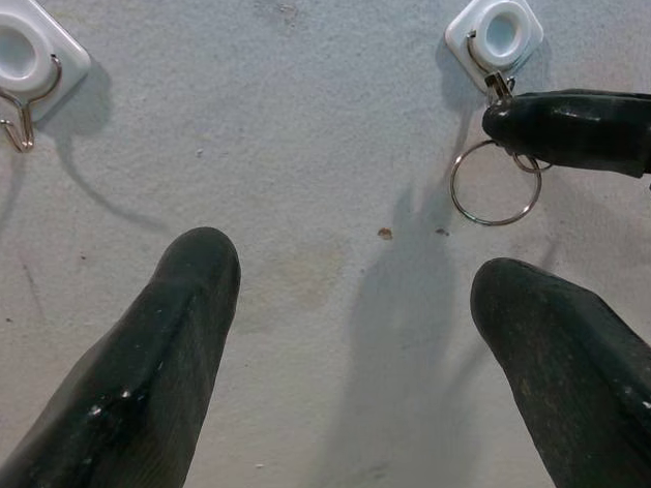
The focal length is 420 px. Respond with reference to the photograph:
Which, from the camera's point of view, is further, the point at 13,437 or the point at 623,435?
the point at 13,437

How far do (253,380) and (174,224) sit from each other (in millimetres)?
107

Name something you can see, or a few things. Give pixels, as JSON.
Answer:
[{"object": "round key ring", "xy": [495, 182]}]

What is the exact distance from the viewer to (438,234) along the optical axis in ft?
0.799

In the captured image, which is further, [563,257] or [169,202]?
[563,257]

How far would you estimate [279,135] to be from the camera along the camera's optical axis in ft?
0.683

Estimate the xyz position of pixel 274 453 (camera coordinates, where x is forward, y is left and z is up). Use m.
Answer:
(0.277, 0.034, -0.139)

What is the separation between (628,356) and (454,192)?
0.600 ft

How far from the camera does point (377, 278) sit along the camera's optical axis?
0.809ft

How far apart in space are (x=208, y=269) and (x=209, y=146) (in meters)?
0.136

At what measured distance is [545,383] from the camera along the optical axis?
7.4 centimetres

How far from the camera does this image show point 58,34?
0.174 metres

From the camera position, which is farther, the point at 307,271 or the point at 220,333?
the point at 307,271

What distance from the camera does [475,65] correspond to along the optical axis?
0.210m

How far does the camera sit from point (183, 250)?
0.088 metres

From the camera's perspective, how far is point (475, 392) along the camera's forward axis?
292 millimetres

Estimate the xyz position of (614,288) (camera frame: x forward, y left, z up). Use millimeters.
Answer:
(280, -196, -31)
